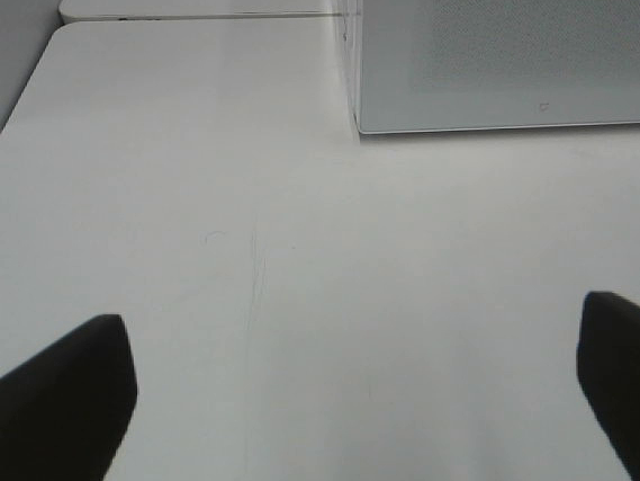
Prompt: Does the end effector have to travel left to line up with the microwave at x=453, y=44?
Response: no

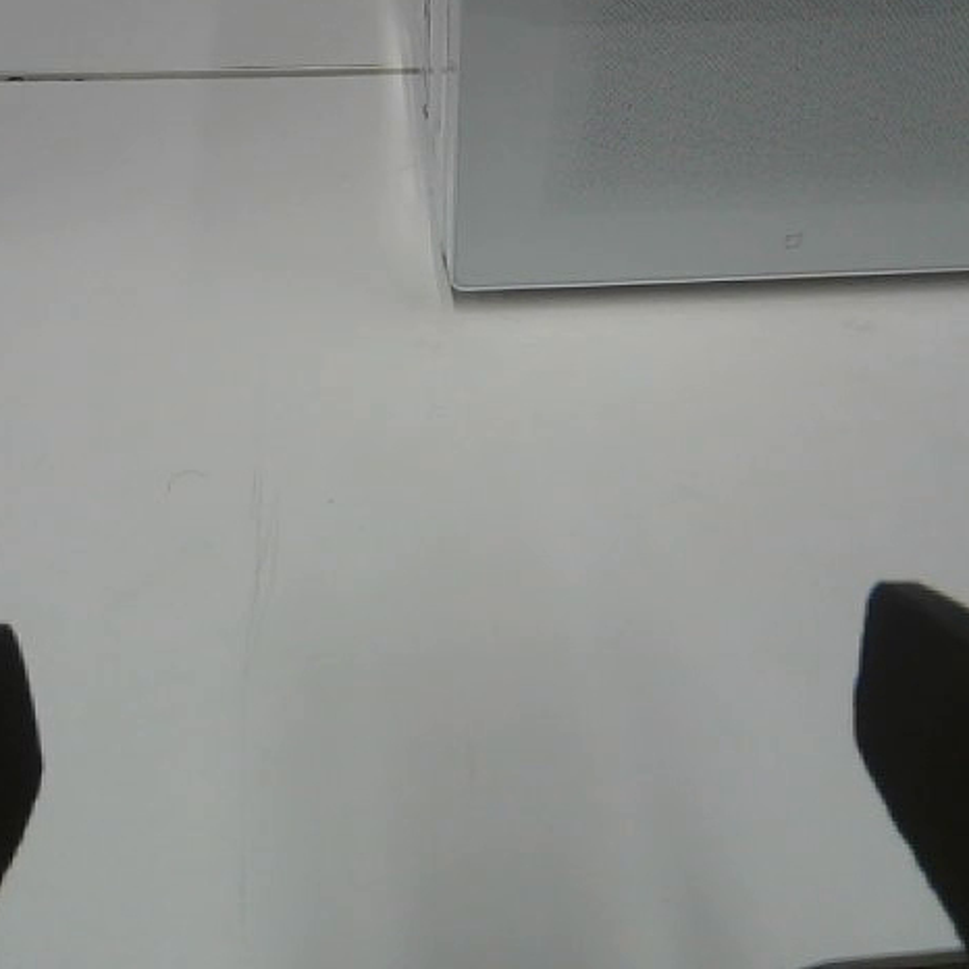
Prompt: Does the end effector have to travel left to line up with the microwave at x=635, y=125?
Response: no

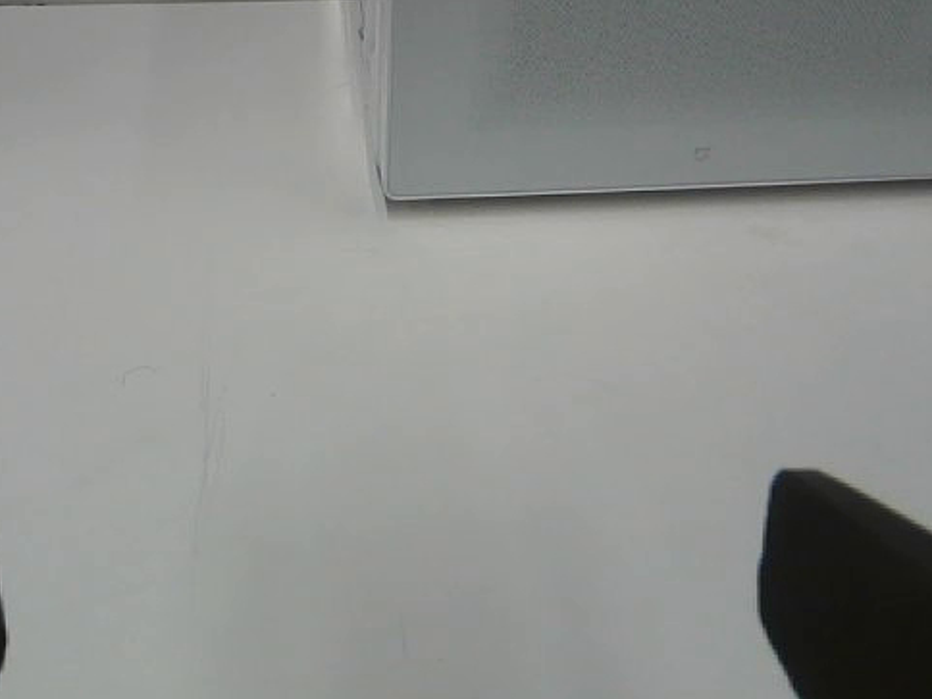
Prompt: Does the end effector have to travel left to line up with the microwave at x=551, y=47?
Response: no

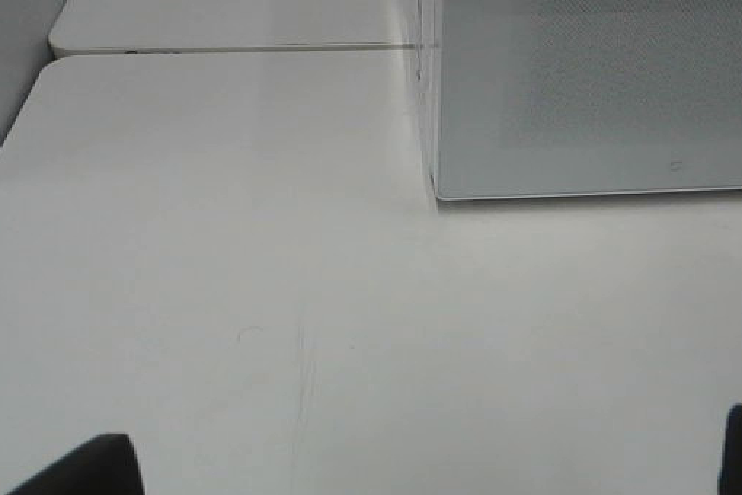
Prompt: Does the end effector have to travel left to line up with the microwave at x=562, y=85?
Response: no

